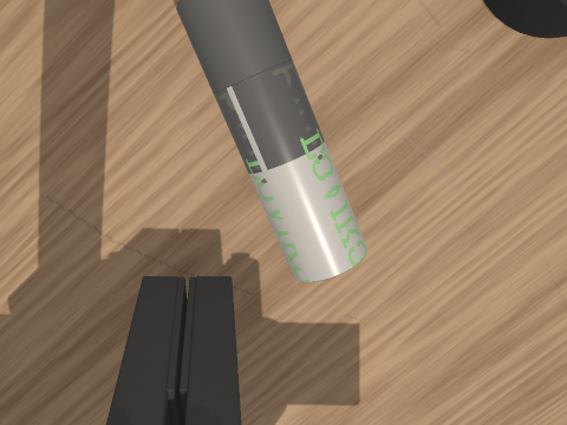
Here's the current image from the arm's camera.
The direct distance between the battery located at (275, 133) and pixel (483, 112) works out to 5.3 cm.
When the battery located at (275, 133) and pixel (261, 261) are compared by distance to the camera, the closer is the battery located at (275, 133).
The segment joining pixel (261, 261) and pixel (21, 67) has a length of 7.3 cm.
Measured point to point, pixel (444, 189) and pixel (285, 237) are 4.3 cm apart.
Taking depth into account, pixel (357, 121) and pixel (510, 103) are 3.6 cm apart.
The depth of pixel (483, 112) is 12.3 cm.
